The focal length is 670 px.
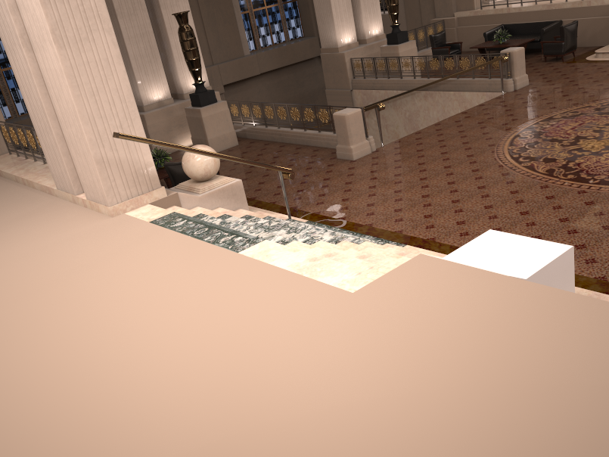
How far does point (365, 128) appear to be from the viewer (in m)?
12.0

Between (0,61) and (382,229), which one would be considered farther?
(0,61)

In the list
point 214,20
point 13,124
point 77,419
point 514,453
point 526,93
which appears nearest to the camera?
point 514,453

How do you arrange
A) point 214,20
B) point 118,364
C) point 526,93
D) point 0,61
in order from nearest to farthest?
point 118,364 → point 526,93 → point 0,61 → point 214,20

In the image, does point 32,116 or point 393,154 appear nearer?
point 32,116

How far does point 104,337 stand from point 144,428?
1397 millimetres

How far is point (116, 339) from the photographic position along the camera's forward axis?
5017 millimetres

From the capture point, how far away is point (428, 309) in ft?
14.8

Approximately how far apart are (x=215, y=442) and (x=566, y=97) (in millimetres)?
11513

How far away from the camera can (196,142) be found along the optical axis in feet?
47.8

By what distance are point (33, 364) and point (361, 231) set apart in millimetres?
4750

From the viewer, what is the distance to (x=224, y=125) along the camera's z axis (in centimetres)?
1436

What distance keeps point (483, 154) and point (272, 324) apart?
6.95 m

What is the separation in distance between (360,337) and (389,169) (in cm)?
688

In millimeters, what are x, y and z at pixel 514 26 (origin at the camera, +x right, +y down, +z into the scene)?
(5827, -5578, 18728)

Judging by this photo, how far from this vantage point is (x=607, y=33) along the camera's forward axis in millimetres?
16906

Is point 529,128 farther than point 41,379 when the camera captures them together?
Yes

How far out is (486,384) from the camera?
3.61 m

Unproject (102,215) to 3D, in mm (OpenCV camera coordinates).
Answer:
(-2422, -150, 8146)

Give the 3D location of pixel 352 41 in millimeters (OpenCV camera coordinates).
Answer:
(1310, -4976, 18290)

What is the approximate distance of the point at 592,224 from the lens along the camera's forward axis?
750 centimetres

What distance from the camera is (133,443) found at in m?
3.76

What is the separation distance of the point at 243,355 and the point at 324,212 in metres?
5.33
